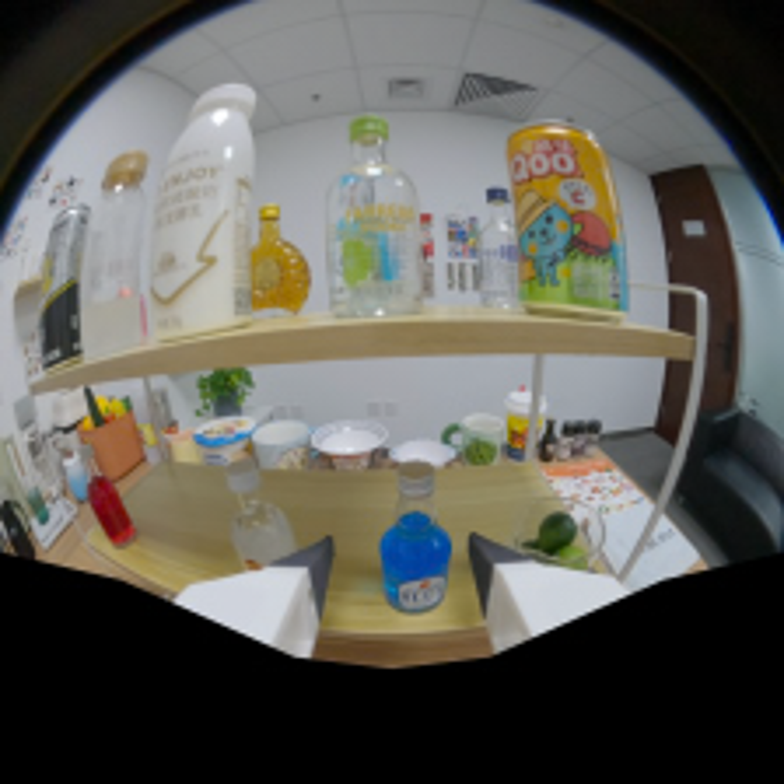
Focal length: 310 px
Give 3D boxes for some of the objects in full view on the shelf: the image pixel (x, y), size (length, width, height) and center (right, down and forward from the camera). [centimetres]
1. blue liquid bottle: [414, 551], [3.5, 2.5, 9.8], [1.2, 8.8, 14.7] cm

